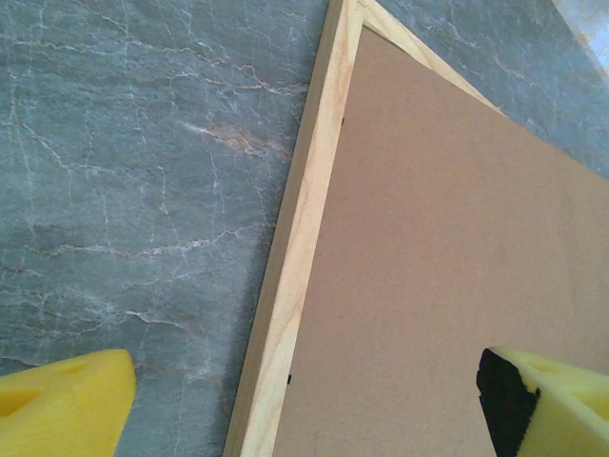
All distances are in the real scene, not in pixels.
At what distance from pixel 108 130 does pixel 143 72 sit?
2.8cm

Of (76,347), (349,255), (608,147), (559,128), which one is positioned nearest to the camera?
(76,347)

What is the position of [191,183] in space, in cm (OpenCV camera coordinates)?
(-4.5, -1.9, 15.6)

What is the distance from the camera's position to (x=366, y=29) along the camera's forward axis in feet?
0.680

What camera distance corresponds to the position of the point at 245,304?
166 millimetres

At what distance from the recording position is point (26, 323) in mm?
121

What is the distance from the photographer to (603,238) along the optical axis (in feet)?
1.163

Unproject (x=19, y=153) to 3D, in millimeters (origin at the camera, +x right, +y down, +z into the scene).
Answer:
(-93, -25, 123)

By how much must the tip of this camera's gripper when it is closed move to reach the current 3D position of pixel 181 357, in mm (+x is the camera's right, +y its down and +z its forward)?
(-49, 16, 55)

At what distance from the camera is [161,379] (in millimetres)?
144

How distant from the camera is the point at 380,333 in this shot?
19.8cm

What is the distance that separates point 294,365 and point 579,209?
30.9 cm

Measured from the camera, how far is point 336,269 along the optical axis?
18.4 centimetres

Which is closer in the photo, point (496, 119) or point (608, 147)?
point (496, 119)

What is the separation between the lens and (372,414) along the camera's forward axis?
0.190 meters

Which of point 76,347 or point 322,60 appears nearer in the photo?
point 76,347

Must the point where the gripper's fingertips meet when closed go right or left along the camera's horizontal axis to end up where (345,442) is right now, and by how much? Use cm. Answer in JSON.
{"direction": "right", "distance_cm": 2.1}

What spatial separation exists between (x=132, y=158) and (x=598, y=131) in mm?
516

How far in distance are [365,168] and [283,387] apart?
116mm

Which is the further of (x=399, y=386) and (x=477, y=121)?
(x=477, y=121)

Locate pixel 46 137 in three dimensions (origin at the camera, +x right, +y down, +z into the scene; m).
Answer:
(-0.087, -0.032, 0.128)

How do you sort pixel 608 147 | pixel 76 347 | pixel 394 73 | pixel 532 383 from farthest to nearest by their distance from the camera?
pixel 608 147 > pixel 394 73 > pixel 76 347 > pixel 532 383

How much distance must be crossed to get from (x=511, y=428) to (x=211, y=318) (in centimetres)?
11.3

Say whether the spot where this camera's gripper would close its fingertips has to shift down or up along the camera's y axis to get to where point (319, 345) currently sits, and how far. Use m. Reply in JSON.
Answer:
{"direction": "down", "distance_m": 0.020}

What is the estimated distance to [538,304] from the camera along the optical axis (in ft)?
0.929

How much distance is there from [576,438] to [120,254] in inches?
5.46

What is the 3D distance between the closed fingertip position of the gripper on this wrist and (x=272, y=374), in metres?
0.069
